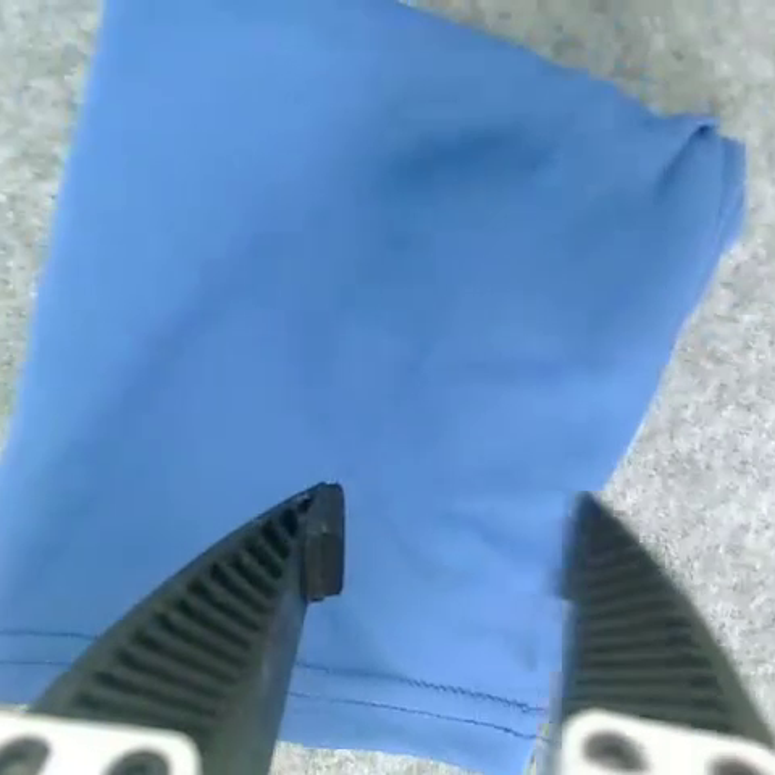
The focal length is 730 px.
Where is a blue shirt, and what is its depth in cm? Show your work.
Location: (367, 309)
Edges: (35, 315), (624, 453)
Span in pixels = sqrt((624 - 35)**2 + (453 - 315)**2) = 605 px
Actual span ~ 14.6 cm
Depth = focal length * actual span / span in pixels = 730 * 14.6 / 605 = 17.6 cm
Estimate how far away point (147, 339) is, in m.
0.169
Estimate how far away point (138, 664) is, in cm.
8.7
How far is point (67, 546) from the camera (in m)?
0.168
